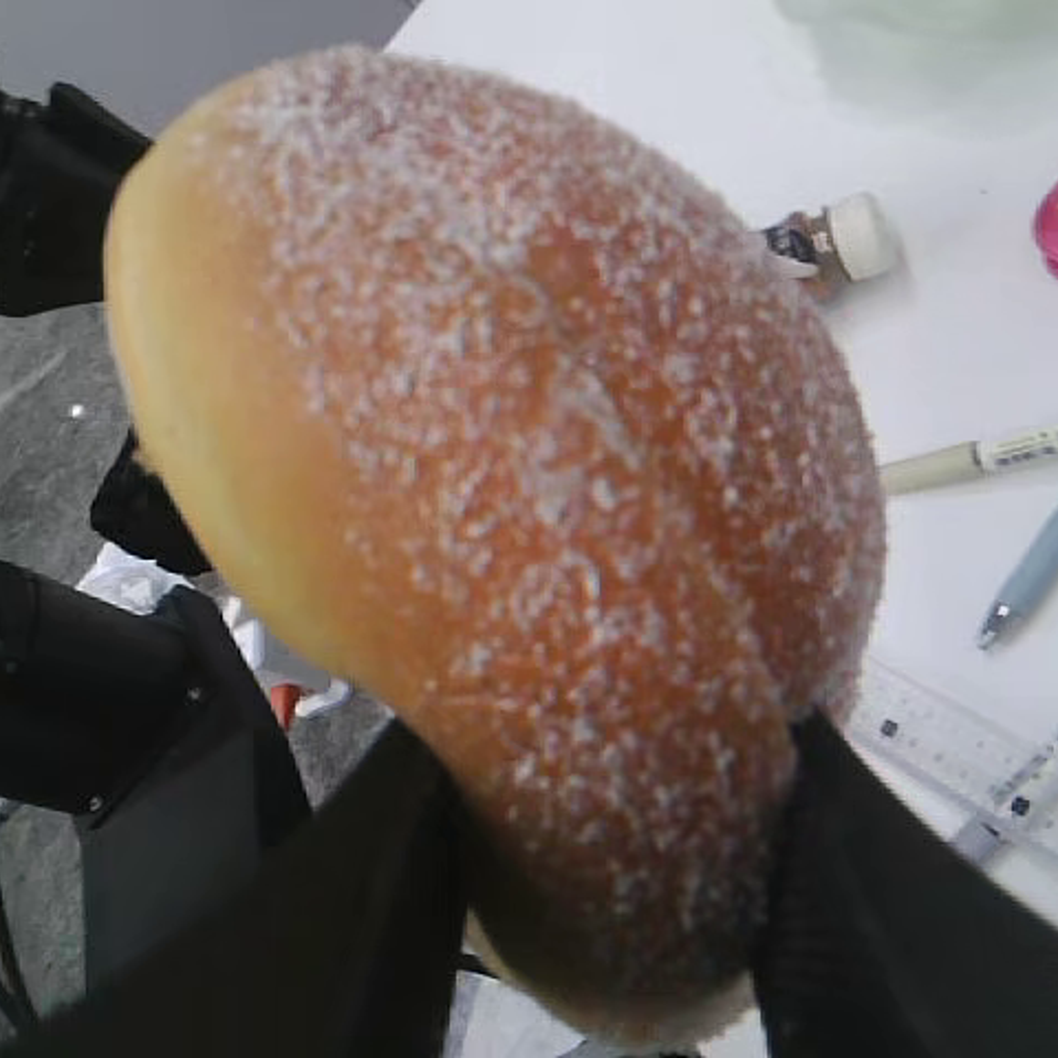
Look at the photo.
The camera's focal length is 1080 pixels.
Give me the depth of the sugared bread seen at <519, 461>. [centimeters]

8.4

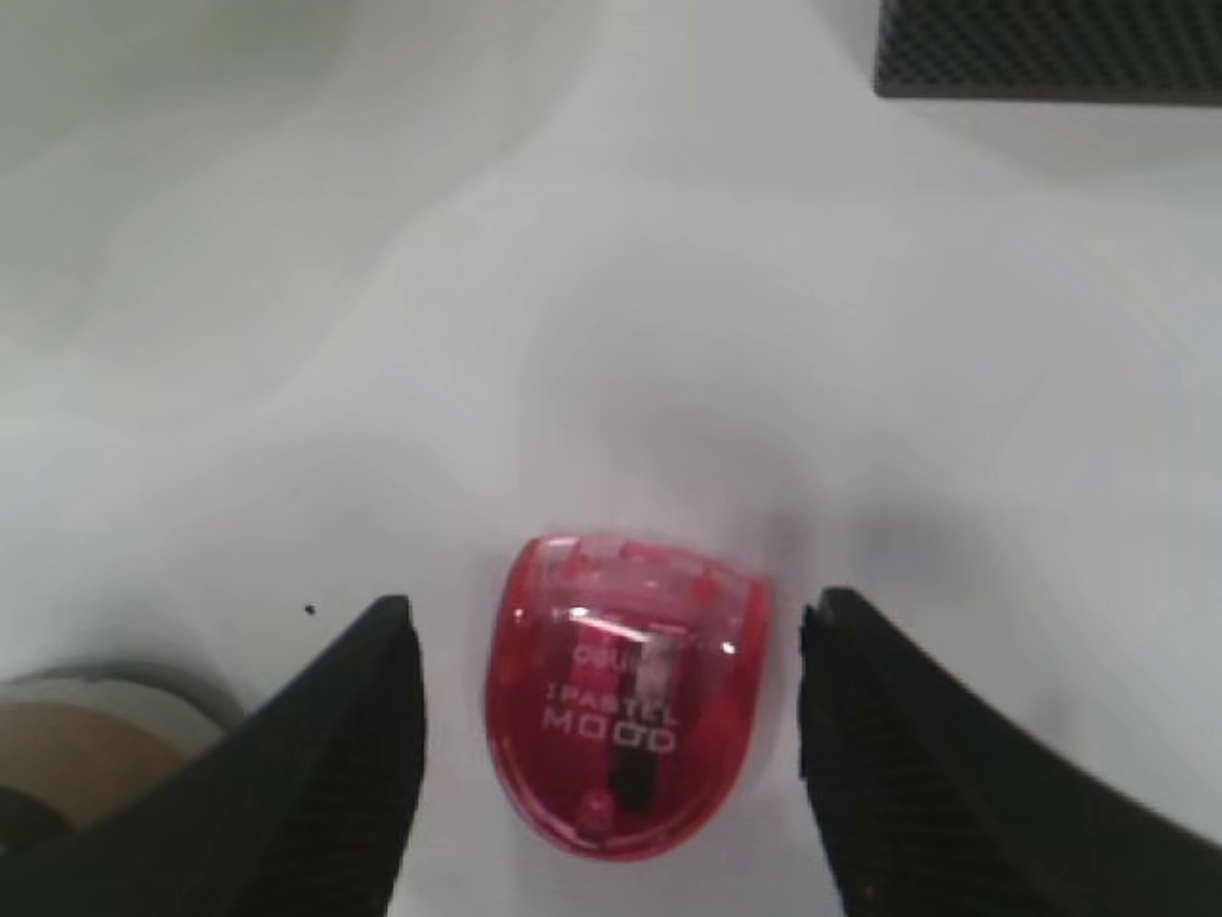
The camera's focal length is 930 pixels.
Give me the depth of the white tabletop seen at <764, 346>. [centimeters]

13.9

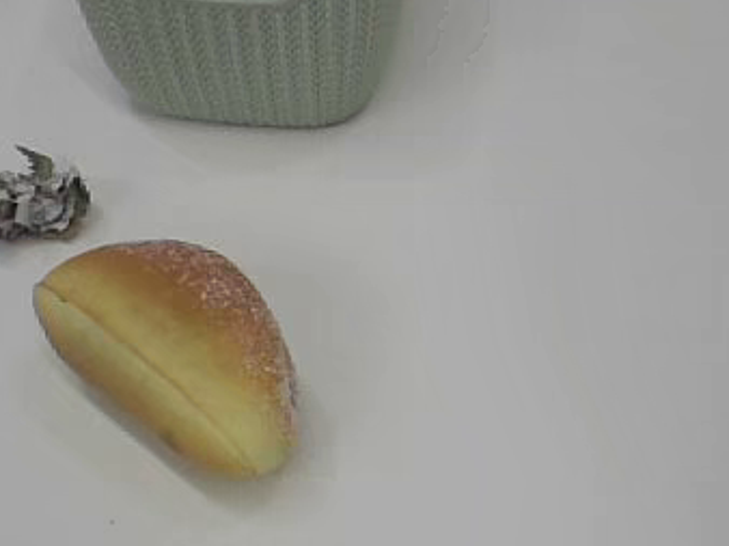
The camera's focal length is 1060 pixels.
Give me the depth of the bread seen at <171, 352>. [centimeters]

36.1

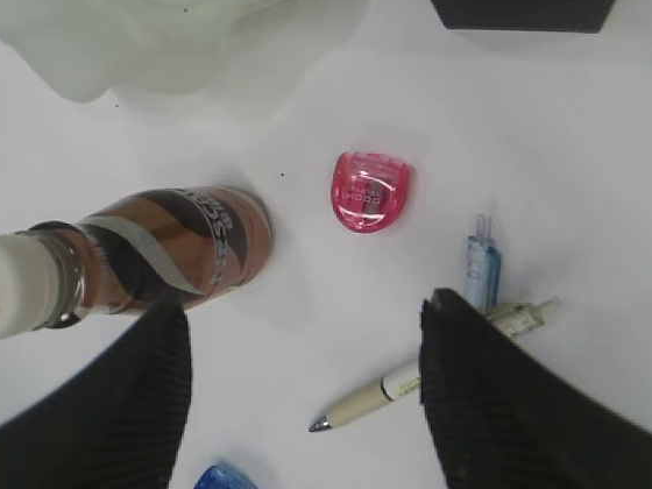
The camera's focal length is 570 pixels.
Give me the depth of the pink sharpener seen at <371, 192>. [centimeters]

28.0

